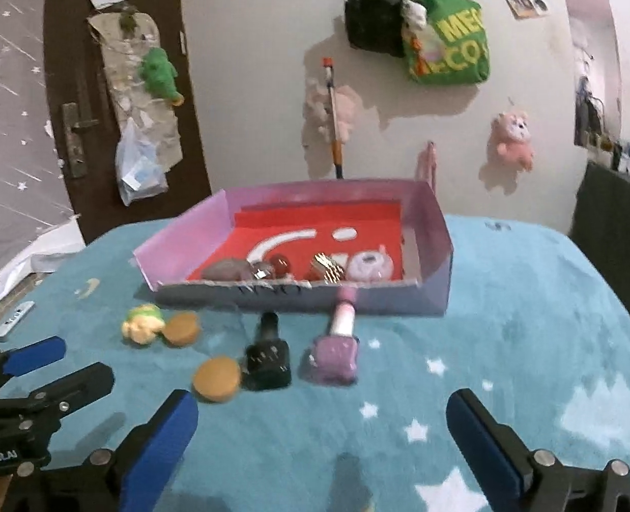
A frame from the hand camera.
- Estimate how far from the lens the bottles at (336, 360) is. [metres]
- I'd estimate 0.205m.
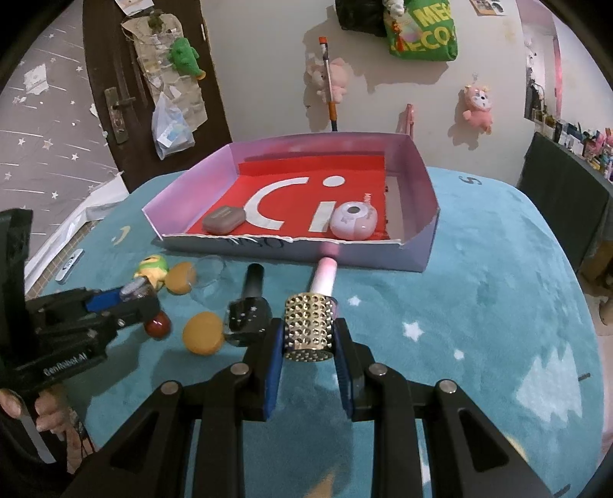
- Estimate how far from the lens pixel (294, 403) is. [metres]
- I'd estimate 0.136m.
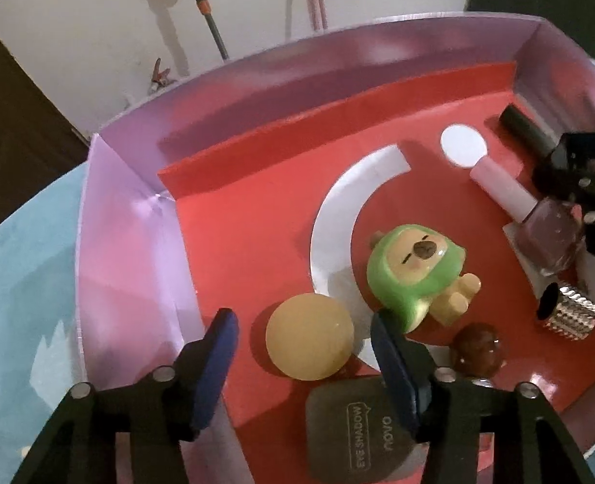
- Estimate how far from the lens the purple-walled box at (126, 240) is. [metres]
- I'd estimate 0.126m.
